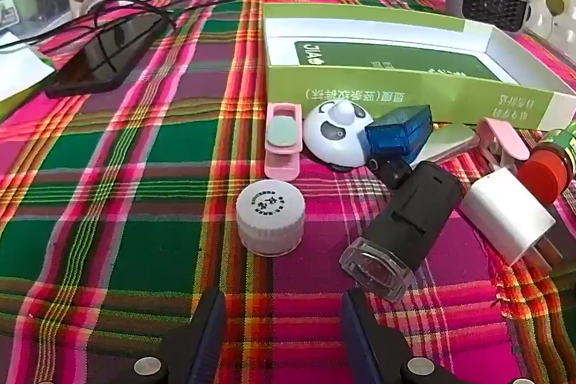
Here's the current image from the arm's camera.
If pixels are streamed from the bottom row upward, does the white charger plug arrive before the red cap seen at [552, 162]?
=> yes
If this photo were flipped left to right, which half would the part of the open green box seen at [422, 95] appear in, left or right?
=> left
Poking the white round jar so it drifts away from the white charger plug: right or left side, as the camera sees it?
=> right
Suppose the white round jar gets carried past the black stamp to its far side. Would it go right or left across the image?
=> right
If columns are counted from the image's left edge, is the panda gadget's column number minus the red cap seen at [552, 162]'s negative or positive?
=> negative
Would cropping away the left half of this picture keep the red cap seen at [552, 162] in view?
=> yes
